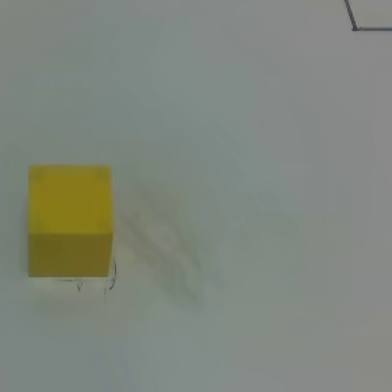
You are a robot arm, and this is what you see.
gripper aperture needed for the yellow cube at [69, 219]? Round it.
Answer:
0.04 m
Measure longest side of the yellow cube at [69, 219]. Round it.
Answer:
Around 0.05 m long.
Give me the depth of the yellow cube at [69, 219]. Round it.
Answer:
I'd estimate 0.37 m.
